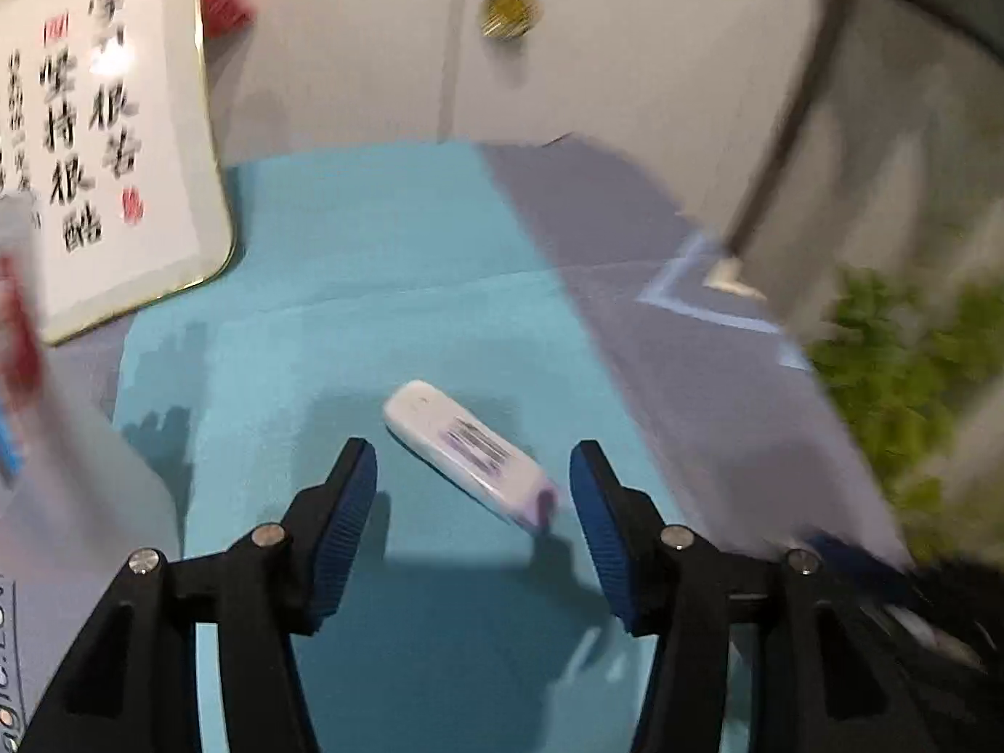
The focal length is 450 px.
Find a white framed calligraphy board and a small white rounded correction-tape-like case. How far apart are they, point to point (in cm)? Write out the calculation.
White framed calligraphy board: at (119, 224), depth ≈ 18.4 cm
Small white rounded correction-tape-like case: at (422, 415), depth ≈ 17.1 cm
Offset across the image ≈ 20.3 cm
Depth offset = 18.4 - 17.1 = 1.3 cm
Straight-line distance = √(offset across the image² + depth offset²) = √(20.3² + 1.3²) = 20.3 cm
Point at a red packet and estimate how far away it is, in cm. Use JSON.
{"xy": [224, 8], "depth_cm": 31.3}
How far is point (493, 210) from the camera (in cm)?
30.2
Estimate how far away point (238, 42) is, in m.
0.37
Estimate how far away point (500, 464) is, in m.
0.16
